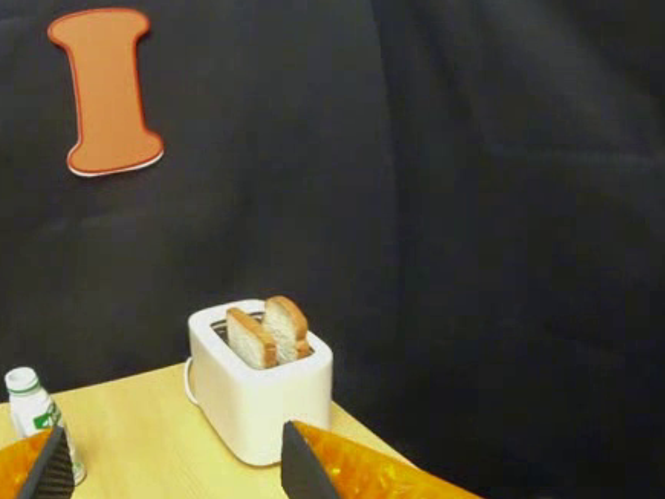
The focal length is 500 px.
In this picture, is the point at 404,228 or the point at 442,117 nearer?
the point at 442,117

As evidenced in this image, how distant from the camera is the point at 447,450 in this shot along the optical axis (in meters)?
0.981

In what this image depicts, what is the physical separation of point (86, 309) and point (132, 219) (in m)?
0.200

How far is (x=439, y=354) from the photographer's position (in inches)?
38.47

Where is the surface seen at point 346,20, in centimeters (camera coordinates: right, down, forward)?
(5.9, -50.8, 89.3)

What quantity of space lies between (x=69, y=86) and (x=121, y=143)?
138 millimetres

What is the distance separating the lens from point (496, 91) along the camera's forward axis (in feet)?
2.557

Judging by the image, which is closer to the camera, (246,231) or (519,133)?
(519,133)

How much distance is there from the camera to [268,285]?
951 millimetres

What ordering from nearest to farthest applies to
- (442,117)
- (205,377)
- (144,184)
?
(205,377), (144,184), (442,117)

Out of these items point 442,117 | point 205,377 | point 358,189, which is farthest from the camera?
point 358,189

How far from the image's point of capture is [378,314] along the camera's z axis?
1.096 metres

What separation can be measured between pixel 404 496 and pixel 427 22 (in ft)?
3.040

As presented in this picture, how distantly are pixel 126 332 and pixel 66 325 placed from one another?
111 millimetres

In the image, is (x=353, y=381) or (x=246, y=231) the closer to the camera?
(x=246, y=231)

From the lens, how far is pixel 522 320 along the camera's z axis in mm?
830

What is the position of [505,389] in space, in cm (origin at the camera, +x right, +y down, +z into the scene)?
(34.9, 29.5, 86.7)

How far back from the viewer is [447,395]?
38.23 inches

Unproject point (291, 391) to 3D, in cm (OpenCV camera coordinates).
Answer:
(-3.7, 17.4, 51.6)

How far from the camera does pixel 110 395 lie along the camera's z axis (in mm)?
708

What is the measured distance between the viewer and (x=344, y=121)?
94.5cm

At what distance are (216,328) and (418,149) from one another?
0.563 m

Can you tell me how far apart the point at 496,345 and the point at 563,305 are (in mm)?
166
